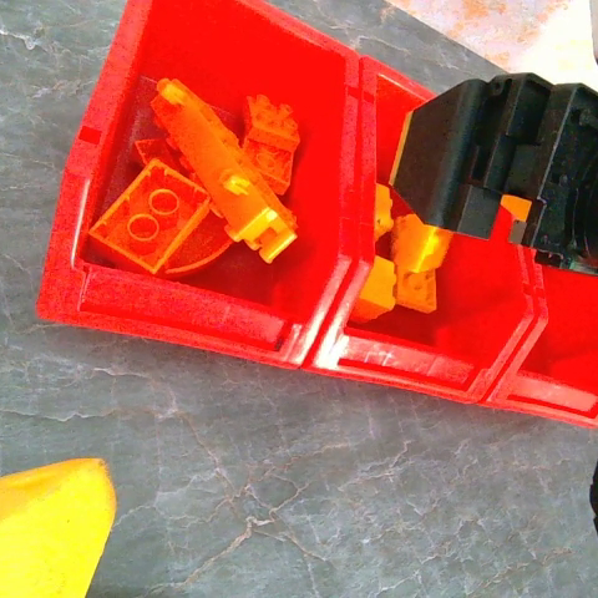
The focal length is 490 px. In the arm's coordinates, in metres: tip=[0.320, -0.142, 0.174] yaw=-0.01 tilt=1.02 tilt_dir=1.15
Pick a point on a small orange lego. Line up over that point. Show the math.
Small orange lego: at (162, 208)
Where the gripper would land: (156, 512)
Error right in the image ≈ -0.027 m
Error up in the image ≈ 0.127 m
Image right, in the arm's axes = (cos(yaw), sin(yaw)) = (cos(-0.01), sin(-0.01)) = (1.000, -0.010)
Image up, in the arm's axes = (-sin(yaw), cos(yaw)) = (0.010, 1.000)
Move = error right × image right + error up × image up = -0.027 × (1.000, -0.010) + 0.127 × (0.010, 1.000) = (-0.026, 0.127) m
New position = tip + move = (0.320, -0.142) + (-0.026, 0.127) = (0.294, -0.015) m
Length of the move = √((-0.026)² + 0.127²) = 0.130 m
Lined up to begin with (within 0.02 m)? 0.130 ≥ 0.02, so no
